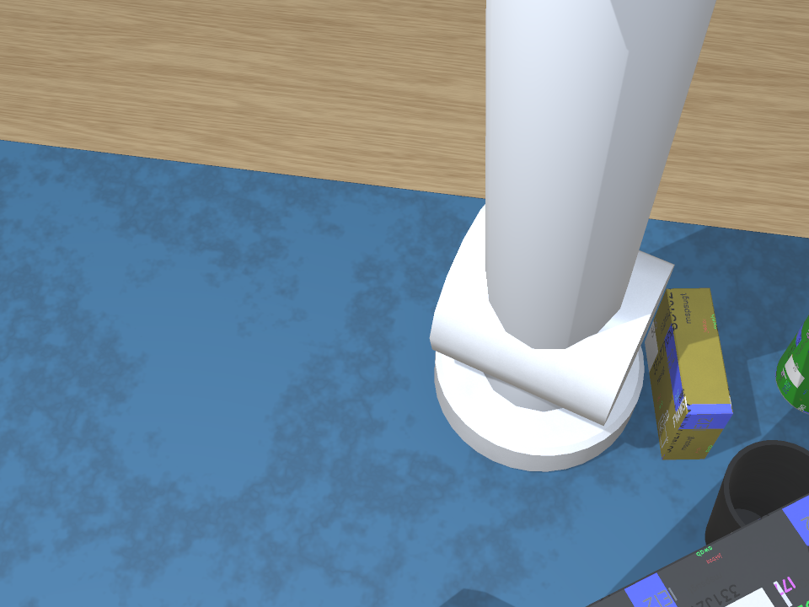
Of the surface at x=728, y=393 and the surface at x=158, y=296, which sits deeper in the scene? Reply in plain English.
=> Of the surface at x=728, y=393 and the surface at x=158, y=296, the one with the larger depth is the surface at x=158, y=296.
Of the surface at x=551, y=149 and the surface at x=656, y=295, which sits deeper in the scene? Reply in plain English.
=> Of the surface at x=551, y=149 and the surface at x=656, y=295, the one with the larger depth is the surface at x=656, y=295.
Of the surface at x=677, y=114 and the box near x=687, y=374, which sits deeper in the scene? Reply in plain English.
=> Of the surface at x=677, y=114 and the box near x=687, y=374, the one with the larger depth is the box near x=687, y=374.
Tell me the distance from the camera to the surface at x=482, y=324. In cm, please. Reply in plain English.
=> The distance between the camera and the surface at x=482, y=324 comes out to 63.0 cm.
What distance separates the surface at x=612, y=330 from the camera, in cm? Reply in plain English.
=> Relative to the camera, the surface at x=612, y=330 sits at a depth of 60.8 cm.
